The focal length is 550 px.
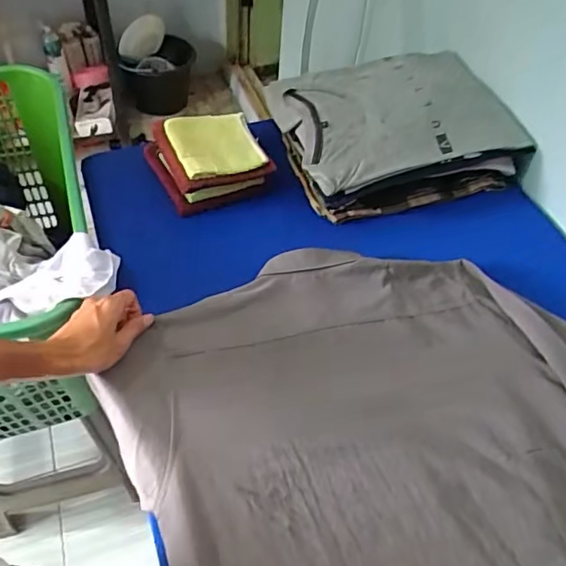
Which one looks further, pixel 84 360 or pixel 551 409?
pixel 551 409

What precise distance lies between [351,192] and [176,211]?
0.846 ft

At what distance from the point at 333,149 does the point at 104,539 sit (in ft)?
3.29

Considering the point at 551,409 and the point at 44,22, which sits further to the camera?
the point at 44,22

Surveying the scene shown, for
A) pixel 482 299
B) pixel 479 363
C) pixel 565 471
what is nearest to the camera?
pixel 565 471

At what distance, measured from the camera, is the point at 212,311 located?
66.0 cm

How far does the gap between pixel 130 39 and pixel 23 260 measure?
60.88 inches

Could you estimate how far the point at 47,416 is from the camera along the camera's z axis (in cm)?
83.7

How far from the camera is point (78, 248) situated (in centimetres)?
70.7

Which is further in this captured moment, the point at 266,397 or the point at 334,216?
the point at 334,216

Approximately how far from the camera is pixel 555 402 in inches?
24.33

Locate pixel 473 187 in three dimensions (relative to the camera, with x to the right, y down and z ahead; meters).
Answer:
(0.294, -0.147, 0.848)

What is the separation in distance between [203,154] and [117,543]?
90.4 centimetres

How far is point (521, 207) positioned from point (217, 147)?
19.08 inches

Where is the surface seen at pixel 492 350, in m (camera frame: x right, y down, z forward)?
(0.252, 0.081, 0.659)

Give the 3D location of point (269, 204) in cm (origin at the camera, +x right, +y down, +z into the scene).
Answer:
(-2.1, -12.0, 83.3)

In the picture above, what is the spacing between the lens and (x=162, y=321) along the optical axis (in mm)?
646

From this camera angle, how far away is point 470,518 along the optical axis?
53.0cm

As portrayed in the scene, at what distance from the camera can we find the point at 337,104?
82.6 centimetres

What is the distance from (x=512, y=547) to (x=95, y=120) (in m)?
1.95

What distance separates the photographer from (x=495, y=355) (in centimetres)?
65.2

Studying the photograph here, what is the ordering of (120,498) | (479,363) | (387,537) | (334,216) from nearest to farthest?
(387,537)
(479,363)
(334,216)
(120,498)

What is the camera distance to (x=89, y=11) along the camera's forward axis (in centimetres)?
197.6
